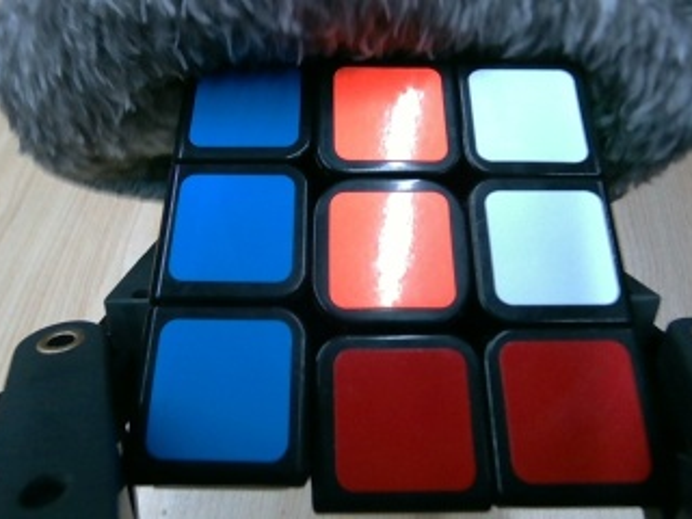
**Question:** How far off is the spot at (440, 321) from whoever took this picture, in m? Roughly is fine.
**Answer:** It's roughly 0.07 m from the lens.

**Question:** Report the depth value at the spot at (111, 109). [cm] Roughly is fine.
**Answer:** 8 cm, roughly.

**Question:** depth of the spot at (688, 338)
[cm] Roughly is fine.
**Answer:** I'd say 7 cm.

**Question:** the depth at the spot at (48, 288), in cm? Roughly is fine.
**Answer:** Roughly 22 cm from the viewpoint.

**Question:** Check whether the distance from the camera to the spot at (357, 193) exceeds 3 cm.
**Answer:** yes

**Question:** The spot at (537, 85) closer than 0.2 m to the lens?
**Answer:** yes

